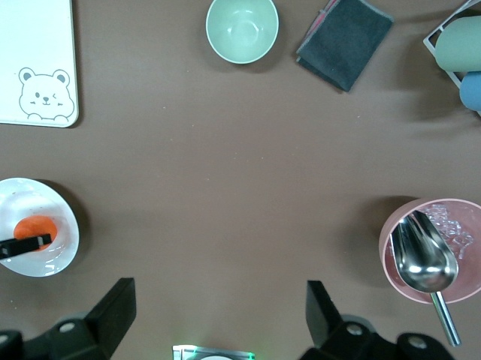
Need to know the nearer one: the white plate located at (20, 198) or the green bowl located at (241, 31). Going with the green bowl.
